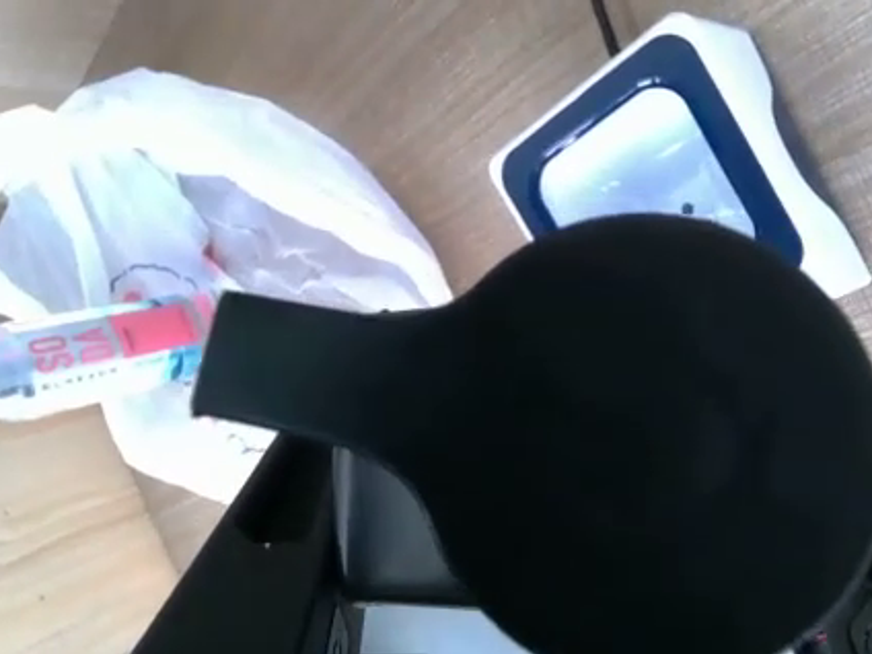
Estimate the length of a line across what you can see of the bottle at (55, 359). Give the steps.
Real size ≈ 5.6 cm
Opposite edges: (49, 317), (64, 411)
Size in pixels = √((64 - 49)² + (411 - 317)²) = 95 px
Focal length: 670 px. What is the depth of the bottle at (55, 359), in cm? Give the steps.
Depth = focal length · real size / size in pixels = 670 · 5.6 / 95 = 39.5 cm
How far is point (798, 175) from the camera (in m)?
0.25
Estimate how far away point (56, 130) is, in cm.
36.9
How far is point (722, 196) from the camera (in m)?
0.25
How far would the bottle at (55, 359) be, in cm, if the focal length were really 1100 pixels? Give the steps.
Depth = focal length · real size / size in pixels = 1100 · 5.6 / 95 = 64.8 cm
